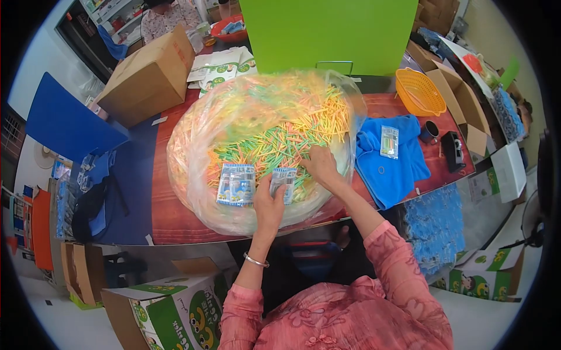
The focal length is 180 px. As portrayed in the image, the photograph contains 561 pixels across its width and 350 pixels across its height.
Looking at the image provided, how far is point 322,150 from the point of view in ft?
1.32

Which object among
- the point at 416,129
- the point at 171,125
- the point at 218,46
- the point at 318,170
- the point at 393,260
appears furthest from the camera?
the point at 218,46

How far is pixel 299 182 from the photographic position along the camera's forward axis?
468 millimetres

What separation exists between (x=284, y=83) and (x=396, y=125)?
1.319 feet

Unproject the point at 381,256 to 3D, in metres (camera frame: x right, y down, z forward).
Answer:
(0.217, 0.167, 0.297)

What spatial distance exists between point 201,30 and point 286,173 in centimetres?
87.9

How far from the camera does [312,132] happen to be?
1.689ft

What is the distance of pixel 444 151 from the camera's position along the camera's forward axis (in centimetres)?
46.0

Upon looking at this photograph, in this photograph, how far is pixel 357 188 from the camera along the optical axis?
19.26 inches

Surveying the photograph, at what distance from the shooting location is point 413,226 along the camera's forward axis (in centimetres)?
47.7

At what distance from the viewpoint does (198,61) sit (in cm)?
66.6

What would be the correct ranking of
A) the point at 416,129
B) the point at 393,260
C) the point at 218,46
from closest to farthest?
the point at 393,260
the point at 416,129
the point at 218,46

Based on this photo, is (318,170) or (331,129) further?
(331,129)

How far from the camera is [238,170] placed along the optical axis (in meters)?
0.46

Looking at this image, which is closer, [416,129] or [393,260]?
[393,260]

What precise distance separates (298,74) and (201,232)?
61.3cm

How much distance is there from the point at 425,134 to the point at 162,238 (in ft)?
3.35

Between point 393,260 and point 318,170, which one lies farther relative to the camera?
point 318,170

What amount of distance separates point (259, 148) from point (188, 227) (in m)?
0.33

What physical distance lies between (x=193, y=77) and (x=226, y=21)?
405mm

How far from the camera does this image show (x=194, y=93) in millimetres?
671

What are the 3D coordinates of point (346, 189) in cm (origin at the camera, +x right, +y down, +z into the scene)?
(15.0, 3.1, 36.2)

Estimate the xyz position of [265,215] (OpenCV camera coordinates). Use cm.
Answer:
(-2.1, 8.4, 37.4)
